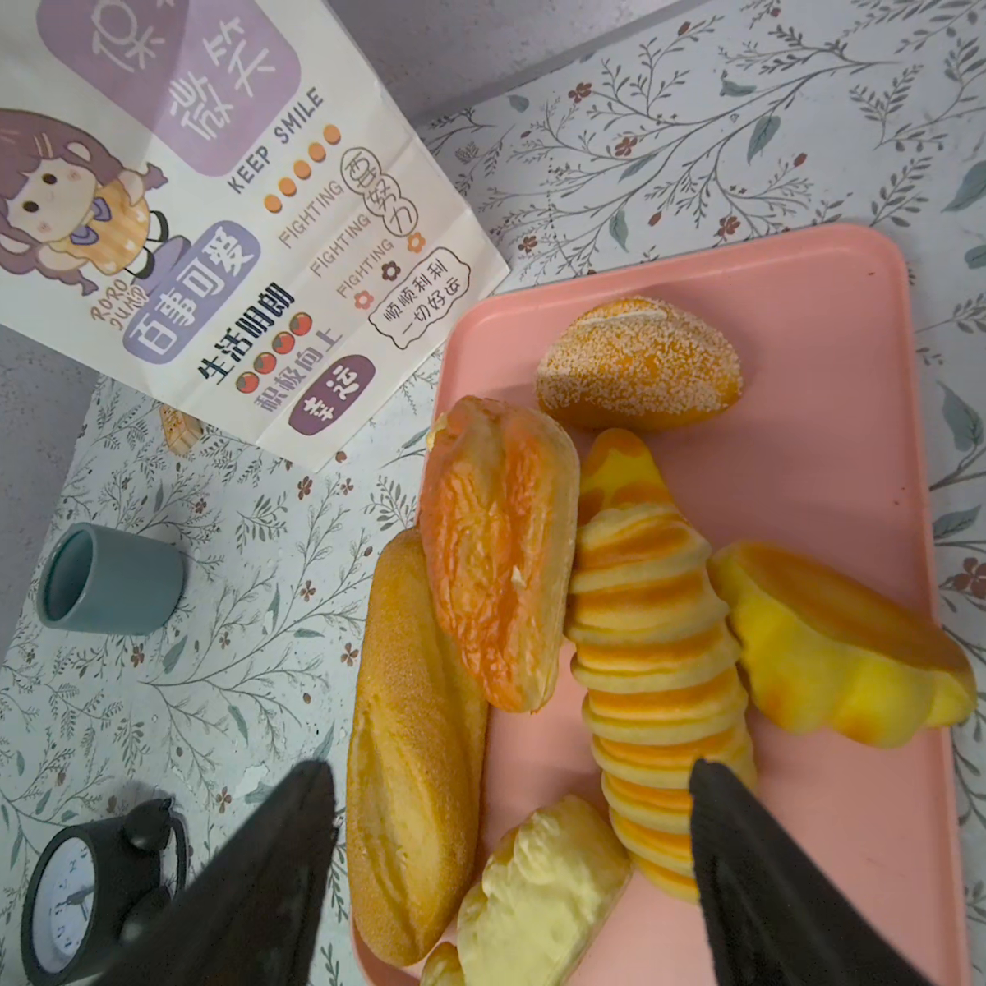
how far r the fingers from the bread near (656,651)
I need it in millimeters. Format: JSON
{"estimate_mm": 117}
